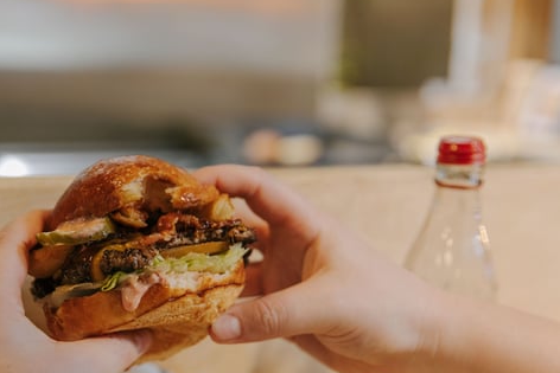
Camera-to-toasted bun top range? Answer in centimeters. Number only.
63

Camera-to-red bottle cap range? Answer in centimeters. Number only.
70

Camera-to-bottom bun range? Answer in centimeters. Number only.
61

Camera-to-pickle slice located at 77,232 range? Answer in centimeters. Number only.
62

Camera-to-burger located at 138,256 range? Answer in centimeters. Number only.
61

